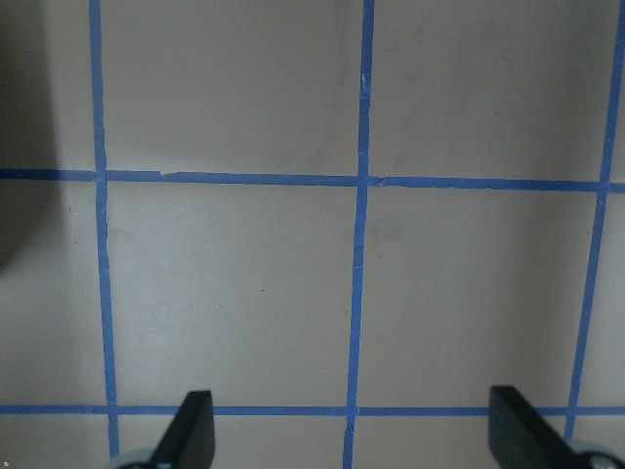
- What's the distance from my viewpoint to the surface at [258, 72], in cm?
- 41.7 cm
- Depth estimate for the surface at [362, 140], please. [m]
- 0.431 m
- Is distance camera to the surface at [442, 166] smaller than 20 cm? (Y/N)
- N
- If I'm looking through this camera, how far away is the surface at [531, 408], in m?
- 0.127 m
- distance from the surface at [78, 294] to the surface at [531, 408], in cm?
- 43.3 cm
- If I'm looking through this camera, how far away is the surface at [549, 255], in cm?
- 45.9 cm
